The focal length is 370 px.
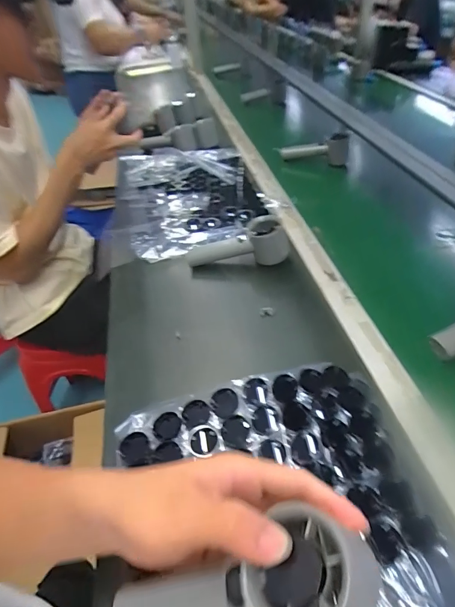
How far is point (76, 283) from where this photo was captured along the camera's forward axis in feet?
3.019

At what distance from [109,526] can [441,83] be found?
214.6 cm

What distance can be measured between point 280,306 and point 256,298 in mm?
37

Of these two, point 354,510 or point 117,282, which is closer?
point 354,510

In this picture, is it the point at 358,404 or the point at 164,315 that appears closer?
the point at 358,404

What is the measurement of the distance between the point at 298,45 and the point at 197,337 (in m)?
2.388

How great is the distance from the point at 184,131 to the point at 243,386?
0.799 m

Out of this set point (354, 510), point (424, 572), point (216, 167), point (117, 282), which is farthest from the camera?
point (216, 167)

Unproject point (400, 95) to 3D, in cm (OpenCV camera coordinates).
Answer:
(81.0, -95.8, 175.5)

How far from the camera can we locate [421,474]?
318 millimetres

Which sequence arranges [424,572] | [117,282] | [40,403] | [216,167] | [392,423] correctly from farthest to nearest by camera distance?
[40,403] → [216,167] → [117,282] → [392,423] → [424,572]

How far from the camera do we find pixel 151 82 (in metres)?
1.945

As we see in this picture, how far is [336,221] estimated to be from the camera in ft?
3.078

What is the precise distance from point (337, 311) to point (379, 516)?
27.1 centimetres

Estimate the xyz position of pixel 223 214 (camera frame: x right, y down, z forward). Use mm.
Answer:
(-5, -162, 703)

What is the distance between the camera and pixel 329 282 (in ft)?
1.796

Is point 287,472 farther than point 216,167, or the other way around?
point 216,167

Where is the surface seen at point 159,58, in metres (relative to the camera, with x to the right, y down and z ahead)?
(-0.329, -1.208, 1.984)

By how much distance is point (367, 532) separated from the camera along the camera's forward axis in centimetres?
20.8

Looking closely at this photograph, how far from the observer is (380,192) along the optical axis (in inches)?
34.22

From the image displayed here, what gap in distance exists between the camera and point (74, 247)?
0.961 metres

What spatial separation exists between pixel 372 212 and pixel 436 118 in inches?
50.89

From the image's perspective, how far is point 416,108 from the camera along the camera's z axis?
179.8cm
